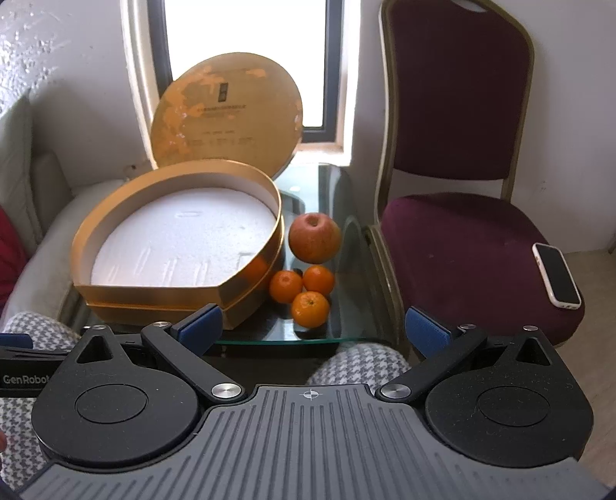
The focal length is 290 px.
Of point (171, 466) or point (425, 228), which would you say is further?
point (425, 228)

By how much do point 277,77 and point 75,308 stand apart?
620mm

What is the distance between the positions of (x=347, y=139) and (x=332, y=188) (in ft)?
0.477

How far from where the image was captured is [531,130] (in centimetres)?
52.6

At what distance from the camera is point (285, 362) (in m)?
0.357

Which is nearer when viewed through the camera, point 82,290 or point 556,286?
point 82,290

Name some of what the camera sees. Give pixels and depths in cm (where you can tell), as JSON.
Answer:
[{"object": "phone", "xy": [556, 281], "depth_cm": 41.4}, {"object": "maroon chair", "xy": [474, 239], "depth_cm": 49.2}, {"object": "red apple", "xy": [315, 237], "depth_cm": 39.3}, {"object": "glass table", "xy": [343, 246]}, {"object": "gold round box", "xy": [154, 296], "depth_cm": 29.5}, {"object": "white foam insert", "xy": [185, 235], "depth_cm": 46.8}]

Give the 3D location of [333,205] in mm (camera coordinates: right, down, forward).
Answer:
(39, -94, 610)

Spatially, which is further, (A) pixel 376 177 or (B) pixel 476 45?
(A) pixel 376 177

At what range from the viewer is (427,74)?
0.446 metres

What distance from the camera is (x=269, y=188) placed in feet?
1.530

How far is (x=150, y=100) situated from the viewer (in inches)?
22.57

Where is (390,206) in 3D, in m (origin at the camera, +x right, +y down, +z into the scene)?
(0.154, -0.087, 0.576)

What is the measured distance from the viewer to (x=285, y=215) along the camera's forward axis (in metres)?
0.562

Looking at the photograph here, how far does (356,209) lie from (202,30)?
0.595 meters

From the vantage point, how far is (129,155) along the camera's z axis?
0.608 m

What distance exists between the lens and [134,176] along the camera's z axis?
650 mm

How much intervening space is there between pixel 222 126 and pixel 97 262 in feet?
1.205
